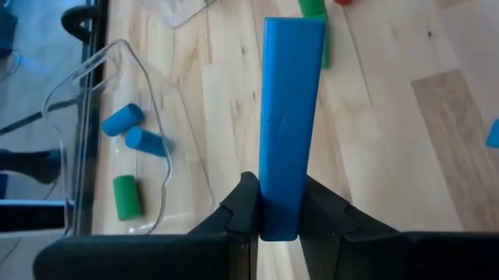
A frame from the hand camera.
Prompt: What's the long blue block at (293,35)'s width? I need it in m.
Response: 0.016 m

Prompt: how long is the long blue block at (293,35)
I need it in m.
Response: 0.071 m

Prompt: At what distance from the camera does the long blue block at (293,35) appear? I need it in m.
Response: 0.065 m

